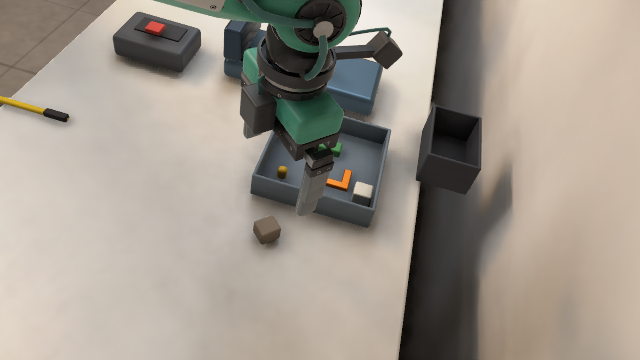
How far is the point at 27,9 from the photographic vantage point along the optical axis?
210.6 cm

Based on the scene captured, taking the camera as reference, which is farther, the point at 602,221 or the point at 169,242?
the point at 169,242

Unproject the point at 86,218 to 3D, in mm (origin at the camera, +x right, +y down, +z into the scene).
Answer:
(-290, 48, 617)

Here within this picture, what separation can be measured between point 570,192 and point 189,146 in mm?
508

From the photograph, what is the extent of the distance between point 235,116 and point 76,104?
23.4 centimetres

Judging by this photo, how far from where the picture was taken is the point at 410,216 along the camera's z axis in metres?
0.709

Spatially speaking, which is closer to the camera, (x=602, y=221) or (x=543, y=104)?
(x=602, y=221)

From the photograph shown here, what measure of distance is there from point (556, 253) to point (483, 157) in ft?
1.400

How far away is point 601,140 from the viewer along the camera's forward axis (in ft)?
1.782

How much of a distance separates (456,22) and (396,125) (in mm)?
1163

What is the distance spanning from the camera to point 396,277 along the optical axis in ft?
2.092

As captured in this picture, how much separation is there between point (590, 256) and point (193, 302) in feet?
1.401

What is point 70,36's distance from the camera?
6.684 feet

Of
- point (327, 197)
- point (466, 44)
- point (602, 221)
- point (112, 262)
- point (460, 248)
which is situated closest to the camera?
point (602, 221)

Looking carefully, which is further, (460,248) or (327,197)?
(460,248)

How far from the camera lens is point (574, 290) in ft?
1.672

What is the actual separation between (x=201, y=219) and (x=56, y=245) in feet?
0.557

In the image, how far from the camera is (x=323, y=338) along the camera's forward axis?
1.860 ft

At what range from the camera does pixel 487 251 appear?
79.8 cm

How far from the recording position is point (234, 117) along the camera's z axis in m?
0.781

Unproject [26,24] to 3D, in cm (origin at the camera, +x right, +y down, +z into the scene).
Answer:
(-120.6, -63.9, 204.0)

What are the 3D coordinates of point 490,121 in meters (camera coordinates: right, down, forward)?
(0.343, -0.118, 0.998)

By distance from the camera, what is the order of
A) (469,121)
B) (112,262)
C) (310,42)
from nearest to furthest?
(310,42), (112,262), (469,121)
